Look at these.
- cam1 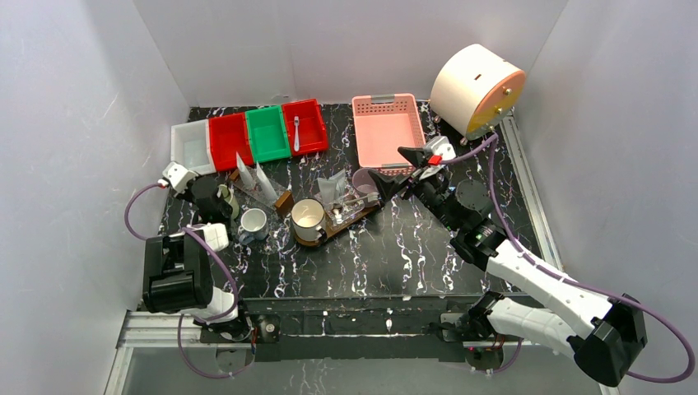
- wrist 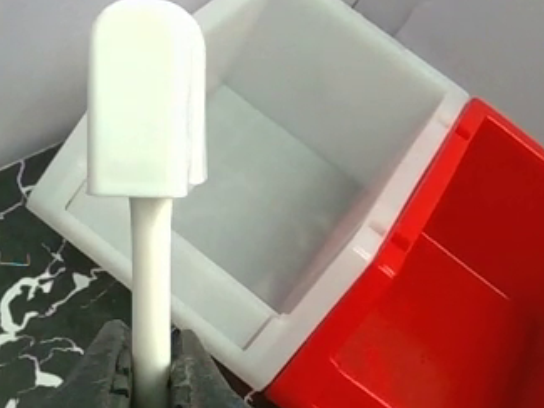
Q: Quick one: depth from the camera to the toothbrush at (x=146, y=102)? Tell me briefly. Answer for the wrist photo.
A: 0.095 m, roughly.
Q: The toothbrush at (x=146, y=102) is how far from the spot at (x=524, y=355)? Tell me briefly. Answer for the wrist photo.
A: 0.341 m or so.
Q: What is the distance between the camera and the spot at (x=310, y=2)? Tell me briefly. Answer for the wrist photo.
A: 0.370 m from the camera.
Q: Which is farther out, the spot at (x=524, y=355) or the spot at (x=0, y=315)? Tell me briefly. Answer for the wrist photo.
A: The farther one is the spot at (x=524, y=355).
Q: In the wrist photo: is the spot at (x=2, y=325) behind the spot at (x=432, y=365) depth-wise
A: No
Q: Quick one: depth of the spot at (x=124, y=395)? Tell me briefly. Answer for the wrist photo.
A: Depth: 0.101 m.
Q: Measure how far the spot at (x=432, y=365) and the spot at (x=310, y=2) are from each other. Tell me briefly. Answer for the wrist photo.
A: Around 0.187 m, point to point.
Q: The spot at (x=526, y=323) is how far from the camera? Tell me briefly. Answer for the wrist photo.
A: Estimated at 0.407 m.
